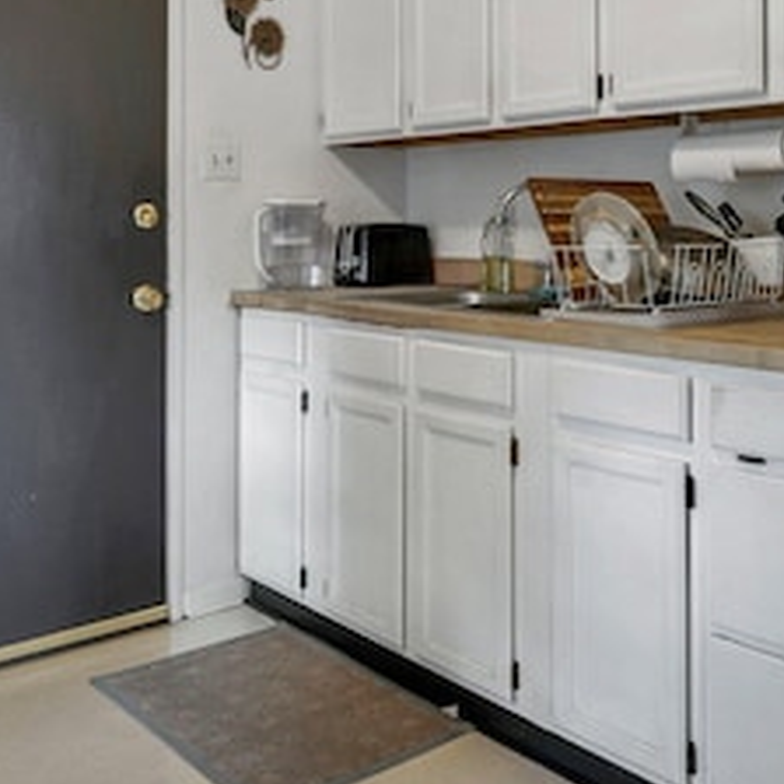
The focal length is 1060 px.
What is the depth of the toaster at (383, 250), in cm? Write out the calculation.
Edge pixels: (334, 256), (434, 253)
Real span: about 30.6 cm
Span in the image = sqrt((434 - 334)^2 + (256 - 253)^2) = 100 px
Distance from the camera = focal length * real span / span in the image = 1060 * 30.6 / 100 = 324.4 cm
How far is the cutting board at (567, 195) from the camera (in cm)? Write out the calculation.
Edge pixels: (535, 213), (663, 199)
Real span: about 30.2 cm
Span in the image = sqrt((663 - 535)^2 + (213 - 199)^2) = 129 px
Distance from the camera = focal length * real span / span in the image = 1060 * 30.2 / 129 = 248.2 cm
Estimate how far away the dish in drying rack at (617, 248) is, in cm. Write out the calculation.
Edge pixels: (592, 193), (643, 301)
Real span: about 25.0 cm
Span in the image = sqrt((643 - 592)^2 + (301 - 193)^2) = 119 px
Distance from the camera = focal length * real span / span in the image = 1060 * 25.0 / 119 = 222.7 cm
